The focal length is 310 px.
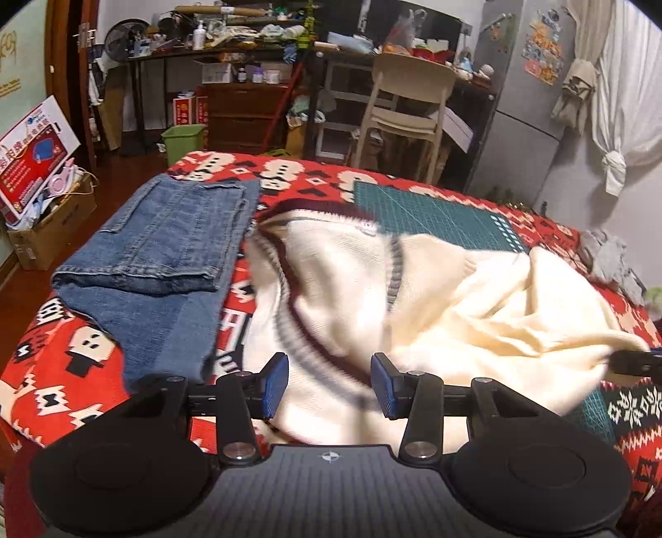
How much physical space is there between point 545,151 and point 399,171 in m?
0.936

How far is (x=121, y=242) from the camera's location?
0.262 meters

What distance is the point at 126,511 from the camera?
35 millimetres

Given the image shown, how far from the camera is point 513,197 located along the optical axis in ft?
5.262

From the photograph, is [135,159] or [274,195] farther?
[135,159]

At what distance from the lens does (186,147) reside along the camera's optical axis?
1465 mm

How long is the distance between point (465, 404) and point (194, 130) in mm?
1856

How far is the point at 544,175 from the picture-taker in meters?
1.484

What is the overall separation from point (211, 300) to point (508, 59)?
5.867 ft

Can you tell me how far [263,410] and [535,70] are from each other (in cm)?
189.1

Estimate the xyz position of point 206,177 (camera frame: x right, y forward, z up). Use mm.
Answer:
(-202, 445, 179)

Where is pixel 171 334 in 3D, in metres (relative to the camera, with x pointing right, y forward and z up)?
(-0.115, 0.199, -0.033)

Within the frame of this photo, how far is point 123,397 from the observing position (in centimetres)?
18.3

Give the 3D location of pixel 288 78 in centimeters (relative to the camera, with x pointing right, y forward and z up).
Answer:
(-24.4, 140.9, 116.8)

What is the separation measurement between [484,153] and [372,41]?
0.876 m

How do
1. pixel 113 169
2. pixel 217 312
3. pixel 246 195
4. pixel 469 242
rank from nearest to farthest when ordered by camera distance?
pixel 217 312
pixel 246 195
pixel 469 242
pixel 113 169

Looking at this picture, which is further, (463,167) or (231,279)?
(463,167)

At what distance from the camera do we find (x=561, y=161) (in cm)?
139.2

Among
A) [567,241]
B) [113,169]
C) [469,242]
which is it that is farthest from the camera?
[113,169]

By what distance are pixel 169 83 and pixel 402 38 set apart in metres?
1.633

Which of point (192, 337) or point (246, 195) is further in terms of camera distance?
point (246, 195)

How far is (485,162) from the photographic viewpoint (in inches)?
58.60

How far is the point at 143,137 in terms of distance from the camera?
5.672ft
